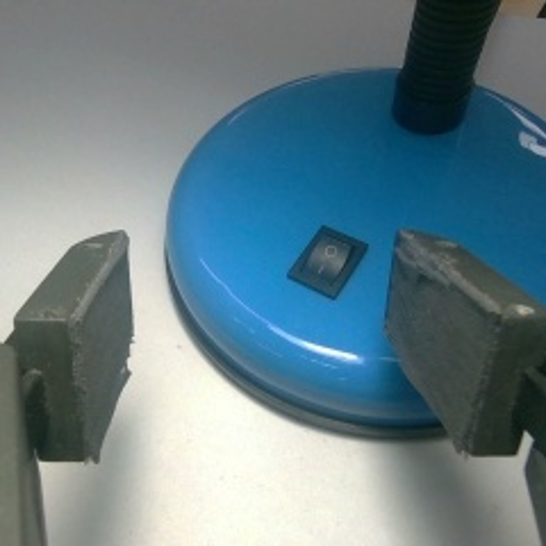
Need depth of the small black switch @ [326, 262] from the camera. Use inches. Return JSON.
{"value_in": 6}
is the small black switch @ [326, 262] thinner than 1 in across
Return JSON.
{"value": true}
